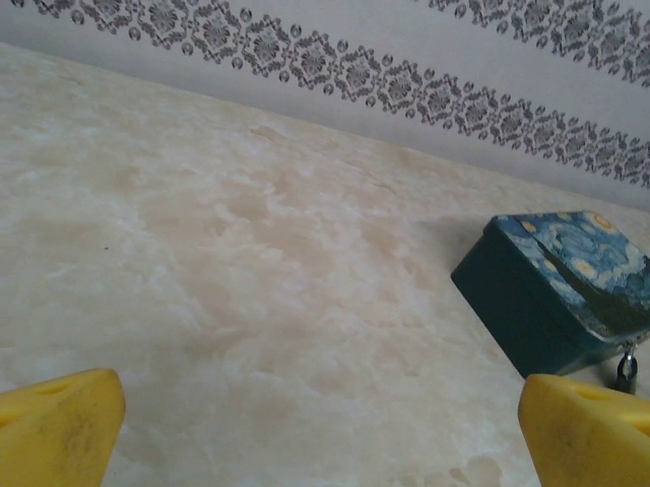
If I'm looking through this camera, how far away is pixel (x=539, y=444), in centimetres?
8.7 centimetres

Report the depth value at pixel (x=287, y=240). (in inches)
14.0 inches

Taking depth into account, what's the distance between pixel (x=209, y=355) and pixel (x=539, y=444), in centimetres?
21.0 centimetres

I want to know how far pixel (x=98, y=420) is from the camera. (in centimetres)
8.5 centimetres

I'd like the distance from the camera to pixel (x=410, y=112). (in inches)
21.6 inches

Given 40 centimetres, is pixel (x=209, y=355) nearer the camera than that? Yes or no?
Yes

